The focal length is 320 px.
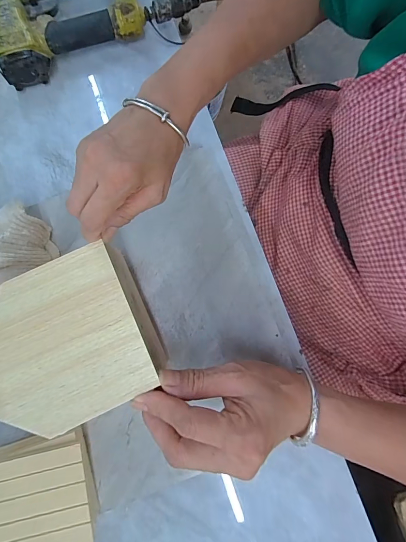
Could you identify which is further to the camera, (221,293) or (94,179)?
(221,293)

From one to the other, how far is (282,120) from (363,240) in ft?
0.71

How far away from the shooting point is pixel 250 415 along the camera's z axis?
0.768 feet

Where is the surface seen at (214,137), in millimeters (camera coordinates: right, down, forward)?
(13, -158, 351)

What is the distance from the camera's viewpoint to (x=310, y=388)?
275 mm

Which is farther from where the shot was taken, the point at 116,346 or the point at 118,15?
the point at 118,15

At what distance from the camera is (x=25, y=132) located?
33.7 centimetres

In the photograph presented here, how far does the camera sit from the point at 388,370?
34.1 centimetres

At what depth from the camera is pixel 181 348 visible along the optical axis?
0.33 metres

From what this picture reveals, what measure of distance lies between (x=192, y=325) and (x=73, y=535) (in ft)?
0.62

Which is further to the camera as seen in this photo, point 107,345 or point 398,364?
point 398,364

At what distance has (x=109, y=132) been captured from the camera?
20.5cm

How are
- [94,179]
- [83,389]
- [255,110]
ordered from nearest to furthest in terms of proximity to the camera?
1. [94,179]
2. [83,389]
3. [255,110]

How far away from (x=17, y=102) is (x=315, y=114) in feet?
1.19

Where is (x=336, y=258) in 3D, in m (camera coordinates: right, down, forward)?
(0.128, -0.017, 0.324)

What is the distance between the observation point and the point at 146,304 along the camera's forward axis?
329mm

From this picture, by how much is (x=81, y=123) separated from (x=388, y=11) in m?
0.31

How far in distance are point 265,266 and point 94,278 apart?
18.0 cm

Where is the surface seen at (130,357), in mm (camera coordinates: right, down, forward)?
(-55, 60, 244)

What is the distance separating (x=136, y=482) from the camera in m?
0.32

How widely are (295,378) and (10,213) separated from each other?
11.35 inches

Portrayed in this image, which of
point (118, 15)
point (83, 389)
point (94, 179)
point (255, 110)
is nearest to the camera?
point (94, 179)

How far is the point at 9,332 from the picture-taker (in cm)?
24.0
